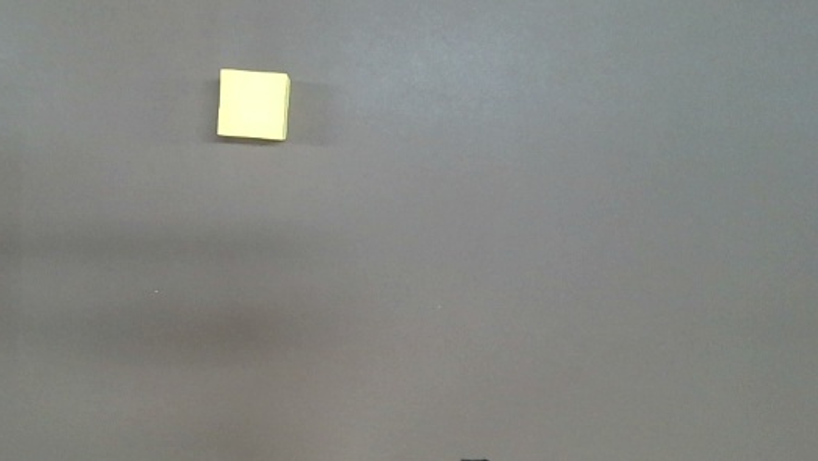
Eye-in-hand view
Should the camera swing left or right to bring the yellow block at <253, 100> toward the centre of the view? left
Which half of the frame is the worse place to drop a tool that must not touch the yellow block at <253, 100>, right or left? left
